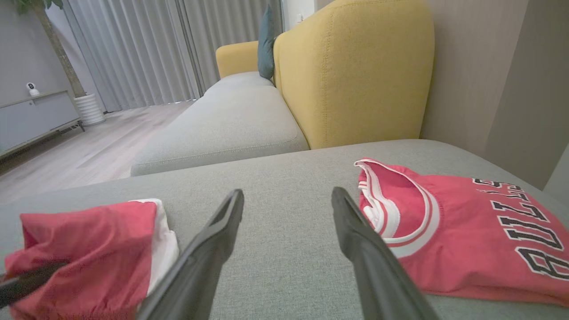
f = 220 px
Compute the depth of the surface at (508, 38) in camera coordinates. Give it in m. 0.376 m
Is the jersey at (467, 235) nearer to the camera than the surface at (154, 181), or the other way round? the jersey at (467, 235)
Which is nearest the camera out of the surface at (270, 150) and the yellow backrest at (355, 71)? the yellow backrest at (355, 71)
camera to the surface at (404, 106) distance pls
Give it in m. 0.574 m
